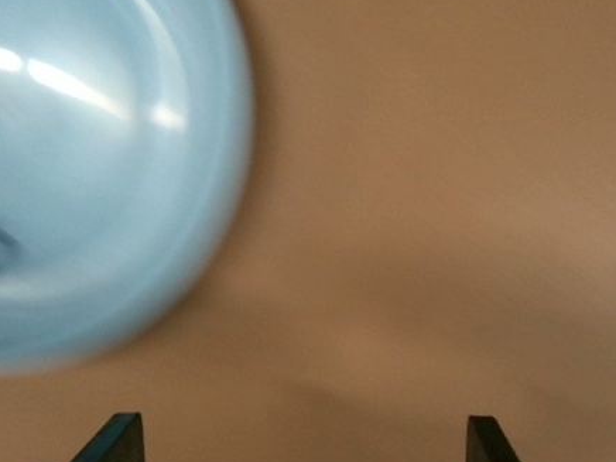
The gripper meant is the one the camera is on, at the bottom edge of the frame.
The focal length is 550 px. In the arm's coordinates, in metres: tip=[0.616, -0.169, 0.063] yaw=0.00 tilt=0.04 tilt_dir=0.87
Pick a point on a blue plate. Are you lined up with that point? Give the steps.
Blue plate: pixel (67, 78)
Going straight down, the gripper lands at: (311, 377)
Error right in the image ≈ -0.095 m
Error up in the image ≈ 0.125 m
Image right, in the arm's axes = (cos(yaw), sin(yaw)) = (cos(0.00), sin(0.00)) = (1.000, 0.000)
Image up, in the arm's axes = (-sin(yaw), cos(yaw)) = (0.000, 1.000)
Move = error right * image right + error up * image up = -0.095 * (1.000, 0.000) + 0.125 * (0.000, 1.000) = (-0.095, 0.125) m
Goal = tip + move = (0.616, -0.169) + (-0.095, 0.125) = (0.521, -0.044) m
Distance to move = sqrt((-0.095)^2 + 0.125^2) = 0.157 m
Lined up (within 0.02 m)? 0.157 >= 0.02, so no
